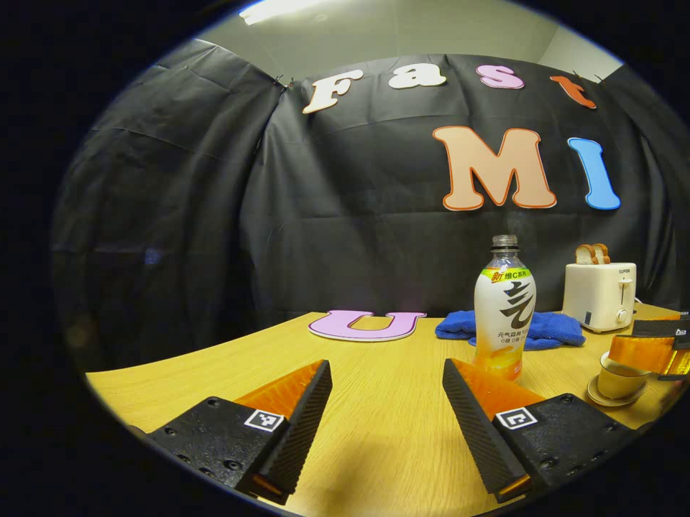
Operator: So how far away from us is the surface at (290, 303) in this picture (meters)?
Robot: roughly 0.857 meters
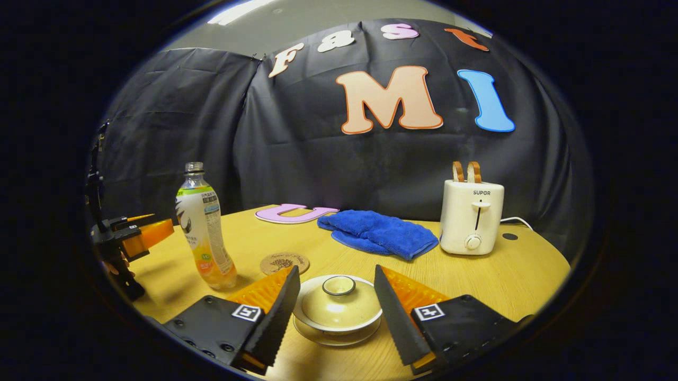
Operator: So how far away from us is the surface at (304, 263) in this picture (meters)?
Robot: roughly 0.306 meters
